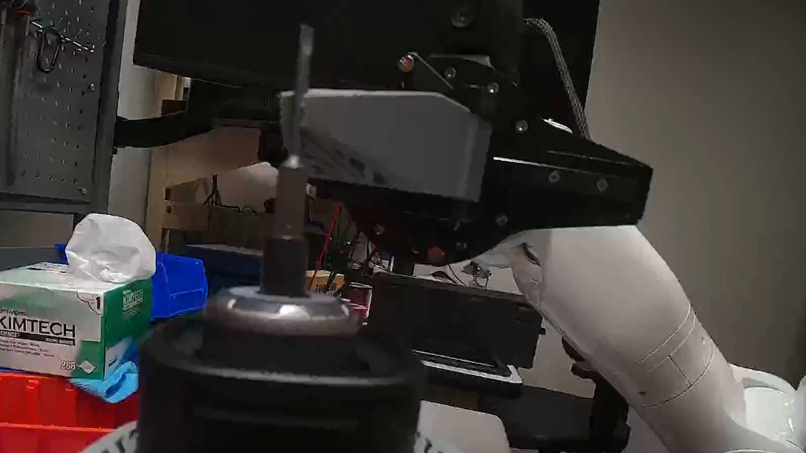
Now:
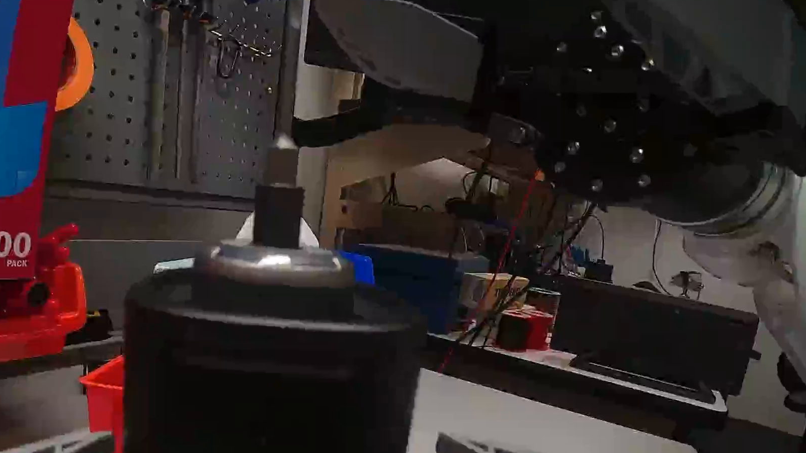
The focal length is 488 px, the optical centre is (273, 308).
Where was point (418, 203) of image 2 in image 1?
[239, 204]
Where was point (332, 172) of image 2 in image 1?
[156, 172]
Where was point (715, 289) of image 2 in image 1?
[499, 276]
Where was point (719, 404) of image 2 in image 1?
[514, 377]
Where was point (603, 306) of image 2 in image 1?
[410, 298]
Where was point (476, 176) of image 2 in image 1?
hidden
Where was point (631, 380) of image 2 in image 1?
[439, 362]
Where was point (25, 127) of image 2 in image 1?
out of view
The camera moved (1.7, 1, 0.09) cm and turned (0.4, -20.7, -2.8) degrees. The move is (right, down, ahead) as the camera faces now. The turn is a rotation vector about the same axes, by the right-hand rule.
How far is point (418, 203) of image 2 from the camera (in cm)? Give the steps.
Same point in image 1: (239, 204)
Lens distortion: small
With the camera's turn undone = (239, 204) rotated by (-0.4, 20.7, 2.8) degrees = (425, 206)
Parallax in x = 425 - 418 = 7 px, too small to triangulate
Depth ≈ 142.9 cm
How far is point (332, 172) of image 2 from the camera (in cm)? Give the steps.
Same point in image 1: (156, 172)
Lens distortion: small
With the camera's turn undone = (156, 172) rotated by (-0.4, 20.7, 2.8) degrees = (341, 177)
Parallax in x = 341 - 332 = 9 px, too small to triangulate
Depth ≈ 106.2 cm
